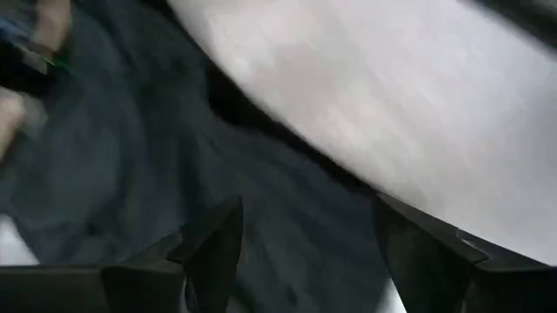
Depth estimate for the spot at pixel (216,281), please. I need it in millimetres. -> Looks like 77mm.
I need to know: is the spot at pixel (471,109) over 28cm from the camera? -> No
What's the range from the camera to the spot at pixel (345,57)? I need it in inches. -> 7.9in or so.
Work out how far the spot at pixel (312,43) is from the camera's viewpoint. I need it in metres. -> Its depth is about 0.217m.
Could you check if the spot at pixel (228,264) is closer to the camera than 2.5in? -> No
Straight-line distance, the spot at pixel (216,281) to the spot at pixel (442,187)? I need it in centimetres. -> Just about 14.4cm.
